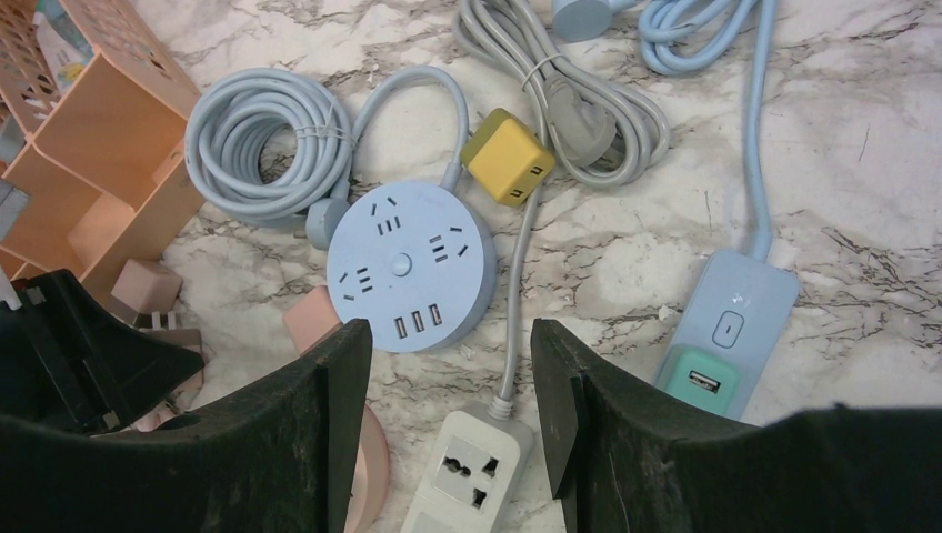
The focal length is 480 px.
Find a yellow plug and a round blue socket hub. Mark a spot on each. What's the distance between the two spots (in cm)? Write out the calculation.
Yellow plug: at (508, 160), depth ≈ 27.9 cm
Round blue socket hub: at (413, 255), depth ≈ 29.7 cm
Gap across the image ≈ 7.9 cm
Depth gap = 29.7 − 27.9 = 1.8 cm
Straight-line distance = √(gap across the image² + depth gap²) = √(7.9² + 1.8²) = 8.1 cm
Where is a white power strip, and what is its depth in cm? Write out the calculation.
Location: (482, 444)
Edges: (428, 463), (510, 495)
Apparent span = √((510 − 428)² + (495 − 463)²) = 88 px
True span ≈ 5.0 cm
Distance from the camera = focal length × true span ÷ apparent span = 480 × 5.0 ÷ 88 = 27.3 cm
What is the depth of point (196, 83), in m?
0.410
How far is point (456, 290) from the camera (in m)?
0.286
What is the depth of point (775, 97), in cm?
27.0
